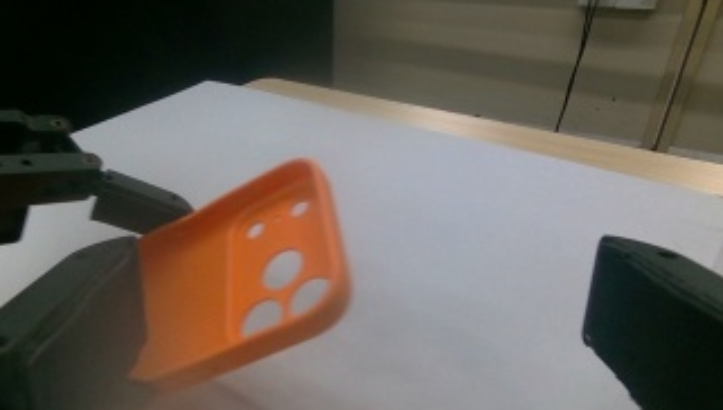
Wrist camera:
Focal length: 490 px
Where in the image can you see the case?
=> (x=248, y=275)
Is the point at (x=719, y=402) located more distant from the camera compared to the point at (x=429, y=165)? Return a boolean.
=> false
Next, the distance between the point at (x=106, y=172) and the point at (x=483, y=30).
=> roughly 1422 mm
